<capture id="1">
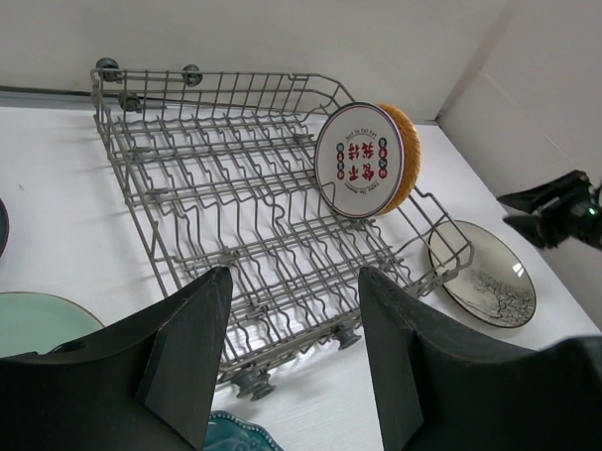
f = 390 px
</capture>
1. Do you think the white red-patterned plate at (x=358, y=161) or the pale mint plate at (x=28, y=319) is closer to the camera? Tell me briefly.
The pale mint plate, it seems.
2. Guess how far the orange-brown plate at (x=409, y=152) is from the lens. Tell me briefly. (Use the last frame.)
It's about 561 mm away.
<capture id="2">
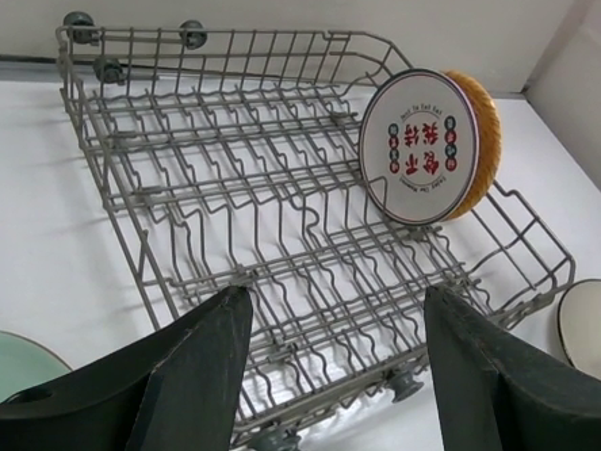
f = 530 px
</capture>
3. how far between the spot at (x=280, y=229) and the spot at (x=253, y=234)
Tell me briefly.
About 32 mm apart.
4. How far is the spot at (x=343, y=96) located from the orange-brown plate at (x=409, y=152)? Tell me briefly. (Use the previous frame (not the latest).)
About 322 mm apart.
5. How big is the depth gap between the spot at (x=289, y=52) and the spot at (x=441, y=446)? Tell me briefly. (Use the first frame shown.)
By about 634 mm.
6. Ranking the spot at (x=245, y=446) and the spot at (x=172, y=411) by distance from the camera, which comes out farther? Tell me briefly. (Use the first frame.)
The spot at (x=245, y=446) is farther.
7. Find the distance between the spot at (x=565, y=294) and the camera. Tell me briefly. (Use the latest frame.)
It's 632 mm away.
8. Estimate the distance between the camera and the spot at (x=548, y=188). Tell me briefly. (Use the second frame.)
It's about 798 mm away.
